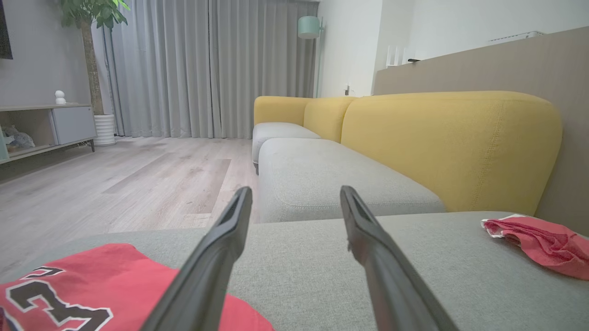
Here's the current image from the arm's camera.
1. What's the depth of the pale wood floor near x=115, y=183 in this frame?
60.7 inches
2. How far is the yellow-backed grey sofa near x=322, y=179 from where the picture was taken?
29.1 inches
3. is the camera less than 18 inches away from the spot at pixel x=289, y=173
Return a boolean.
false
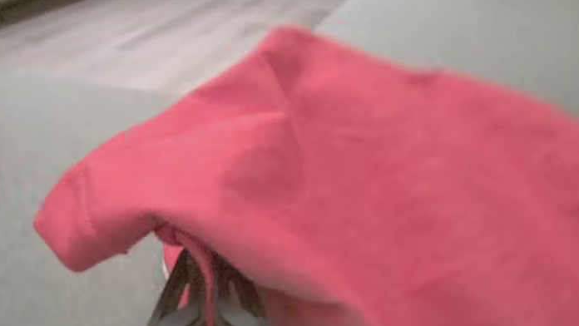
4. What's the depth of the spot at pixel x=107, y=273 in this frame?
7.3 inches
5. How far is the spot at pixel x=113, y=34 from where the picture was taken?
74.5 inches
6. is the camera less than 40 inches away from the spot at pixel x=220, y=52
Return a boolean.
false
